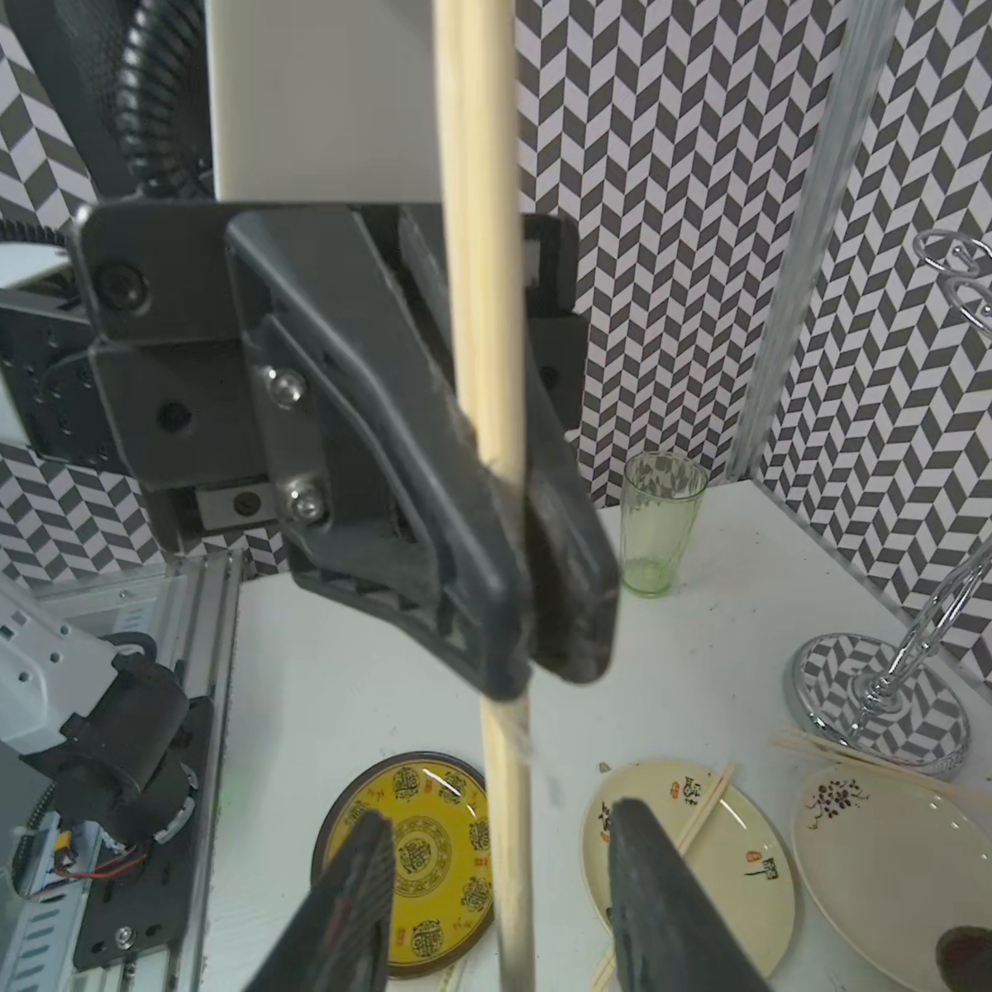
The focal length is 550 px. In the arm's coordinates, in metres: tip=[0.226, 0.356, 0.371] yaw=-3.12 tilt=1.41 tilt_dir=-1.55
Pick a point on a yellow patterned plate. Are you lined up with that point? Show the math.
Yellow patterned plate: at (426, 790)
Going straight down, the gripper lands at: (471, 835)
Gap right in the picture ≈ -0.029 m
Gap up in the picture ≈ 0.206 m
Picture right, in the arm's axes = (cos(yaw), sin(yaw)) = (cos(-3.12), sin(-3.12)) = (-1.000, -0.022)
Picture up, in the arm's axes = (-sin(yaw), cos(yaw)) = (0.022, -1.000)
Move = gap right × picture right + gap up × picture up = -0.029 × (-1.000, -0.022) + 0.206 × (0.022, -1.000) = (0.034, -0.205) m
Goal = tip + move = (0.226, 0.356) + (0.034, -0.205) = (0.260, 0.151) m
Distance to move = √(0.034² + (-0.205)²) = 0.208 m
Lined up (within 0.02 m)? 0.208 ≥ 0.02, so no
